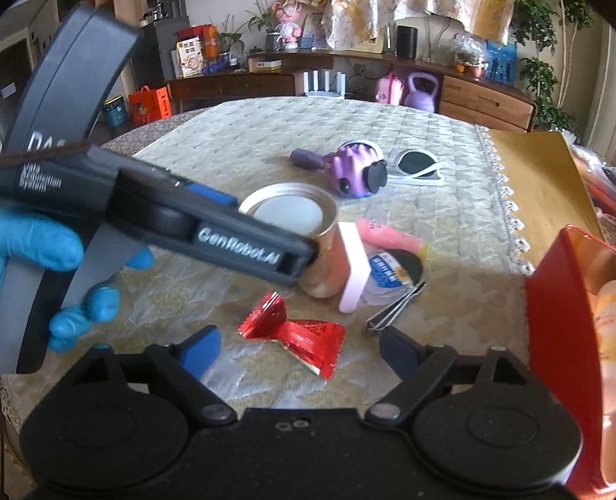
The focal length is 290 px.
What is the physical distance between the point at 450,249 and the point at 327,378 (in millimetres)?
149

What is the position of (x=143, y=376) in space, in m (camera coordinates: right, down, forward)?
(-0.050, 0.036, 0.075)

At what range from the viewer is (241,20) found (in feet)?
5.030

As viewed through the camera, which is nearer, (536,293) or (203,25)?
(536,293)

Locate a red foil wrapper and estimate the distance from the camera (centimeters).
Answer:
[296,334], 15.1 centimeters

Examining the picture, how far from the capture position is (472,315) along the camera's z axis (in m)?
0.172

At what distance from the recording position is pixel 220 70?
1693 millimetres

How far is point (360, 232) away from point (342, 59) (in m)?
1.795

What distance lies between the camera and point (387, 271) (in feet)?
0.601

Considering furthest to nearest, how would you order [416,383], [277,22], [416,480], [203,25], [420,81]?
[203,25], [277,22], [420,81], [416,383], [416,480]

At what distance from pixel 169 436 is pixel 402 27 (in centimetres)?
188.0

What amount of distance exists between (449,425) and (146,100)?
263.6cm

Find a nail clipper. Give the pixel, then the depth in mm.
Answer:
[392, 307], 171 mm

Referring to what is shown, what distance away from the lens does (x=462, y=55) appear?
1041 millimetres

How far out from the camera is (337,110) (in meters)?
0.458

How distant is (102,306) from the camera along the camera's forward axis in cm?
11.9

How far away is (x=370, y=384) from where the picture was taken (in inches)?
5.79

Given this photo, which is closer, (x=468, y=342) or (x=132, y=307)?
(x=468, y=342)

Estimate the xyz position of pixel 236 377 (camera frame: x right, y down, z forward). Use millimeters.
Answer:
(-38, 66, 152)
